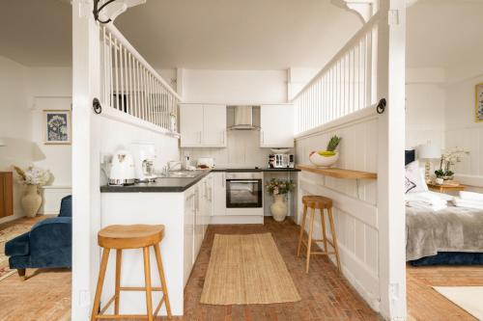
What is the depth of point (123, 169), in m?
1.926
